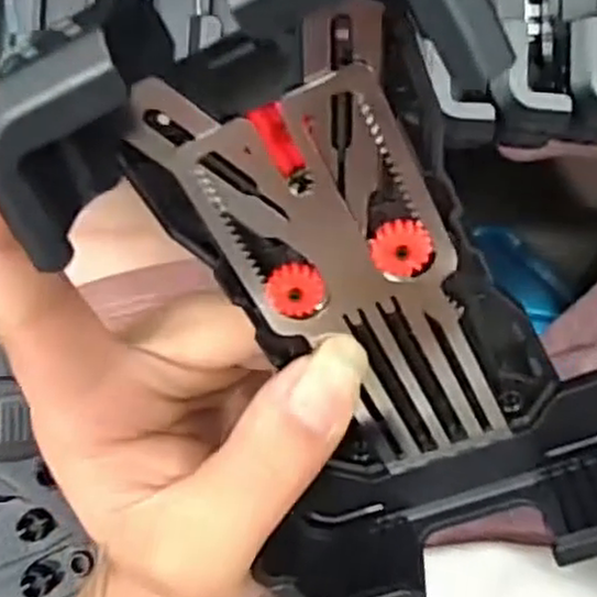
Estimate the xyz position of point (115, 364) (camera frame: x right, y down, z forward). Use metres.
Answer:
(-0.041, 0.015, 0.179)

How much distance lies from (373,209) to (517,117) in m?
0.10

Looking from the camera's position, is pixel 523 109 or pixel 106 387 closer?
pixel 106 387

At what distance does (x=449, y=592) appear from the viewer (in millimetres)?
391

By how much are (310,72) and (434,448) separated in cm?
9.8

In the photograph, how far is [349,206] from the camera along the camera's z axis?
15.7 centimetres

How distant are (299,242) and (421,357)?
0.134 feet

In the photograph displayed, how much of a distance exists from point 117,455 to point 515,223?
0.94m

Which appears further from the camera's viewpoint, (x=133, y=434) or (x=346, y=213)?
(x=133, y=434)

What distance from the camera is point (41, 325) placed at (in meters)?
0.16

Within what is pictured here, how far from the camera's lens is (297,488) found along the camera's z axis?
0.18 metres

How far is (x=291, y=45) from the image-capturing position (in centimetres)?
14.1

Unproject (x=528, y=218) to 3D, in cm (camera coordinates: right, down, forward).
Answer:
(30.4, -10.7, 104.8)

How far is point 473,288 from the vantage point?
0.553ft

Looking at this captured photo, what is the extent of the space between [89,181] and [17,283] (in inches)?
1.01

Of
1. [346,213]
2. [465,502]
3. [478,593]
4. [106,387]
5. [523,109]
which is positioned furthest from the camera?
[478,593]

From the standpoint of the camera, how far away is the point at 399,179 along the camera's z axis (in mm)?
152

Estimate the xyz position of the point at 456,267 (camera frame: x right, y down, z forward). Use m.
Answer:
(0.033, -0.006, 0.164)

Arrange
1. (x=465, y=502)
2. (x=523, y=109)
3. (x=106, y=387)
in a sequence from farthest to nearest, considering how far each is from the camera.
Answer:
1. (x=523, y=109)
2. (x=465, y=502)
3. (x=106, y=387)

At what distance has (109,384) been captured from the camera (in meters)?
0.18

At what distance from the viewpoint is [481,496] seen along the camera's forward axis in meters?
0.20

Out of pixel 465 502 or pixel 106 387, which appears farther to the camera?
pixel 465 502

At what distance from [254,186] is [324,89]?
24 millimetres
